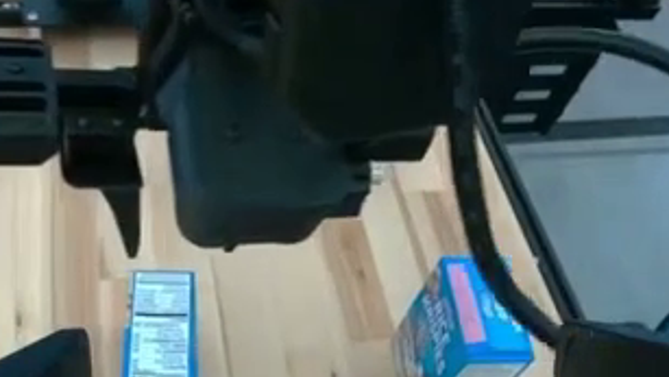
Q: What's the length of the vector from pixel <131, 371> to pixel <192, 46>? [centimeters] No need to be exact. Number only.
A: 26
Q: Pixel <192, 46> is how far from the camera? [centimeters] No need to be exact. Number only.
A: 22
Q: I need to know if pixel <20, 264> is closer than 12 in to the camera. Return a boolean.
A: false
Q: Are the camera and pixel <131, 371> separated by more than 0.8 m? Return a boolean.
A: false
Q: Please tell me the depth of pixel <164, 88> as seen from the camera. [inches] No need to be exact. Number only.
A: 9
